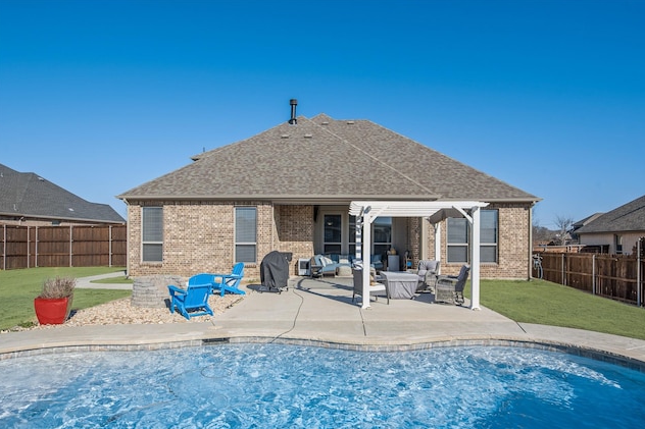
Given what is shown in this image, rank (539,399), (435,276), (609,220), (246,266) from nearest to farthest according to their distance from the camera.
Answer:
(539,399)
(435,276)
(246,266)
(609,220)

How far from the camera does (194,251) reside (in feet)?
48.7

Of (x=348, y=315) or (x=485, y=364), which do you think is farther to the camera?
(x=348, y=315)

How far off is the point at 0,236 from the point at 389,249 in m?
19.2

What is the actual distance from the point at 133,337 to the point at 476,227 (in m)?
7.93

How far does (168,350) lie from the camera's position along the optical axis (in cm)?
664

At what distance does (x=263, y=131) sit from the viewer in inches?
746

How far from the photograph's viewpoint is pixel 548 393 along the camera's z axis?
216 inches

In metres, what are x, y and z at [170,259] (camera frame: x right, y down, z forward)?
(-5.71, 1.69, 14.88)

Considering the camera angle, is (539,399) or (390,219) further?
(390,219)

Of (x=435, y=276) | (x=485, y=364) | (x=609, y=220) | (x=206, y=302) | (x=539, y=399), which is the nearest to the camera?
(x=539, y=399)

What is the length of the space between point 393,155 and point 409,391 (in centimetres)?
1448

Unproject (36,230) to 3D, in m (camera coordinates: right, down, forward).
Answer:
(-15.56, 0.89, 21.47)

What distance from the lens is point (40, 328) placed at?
7504 millimetres

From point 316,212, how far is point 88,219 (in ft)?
78.9

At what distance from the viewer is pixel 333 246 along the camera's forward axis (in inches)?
674

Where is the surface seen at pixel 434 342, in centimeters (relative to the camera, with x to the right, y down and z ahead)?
(191, 220, 676)

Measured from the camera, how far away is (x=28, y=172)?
3101cm

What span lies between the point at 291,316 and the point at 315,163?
9.13 metres

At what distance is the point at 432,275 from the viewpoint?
38.3ft

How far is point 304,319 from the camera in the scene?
328 inches

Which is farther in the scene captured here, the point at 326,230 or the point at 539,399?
the point at 326,230

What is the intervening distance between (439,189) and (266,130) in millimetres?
8538
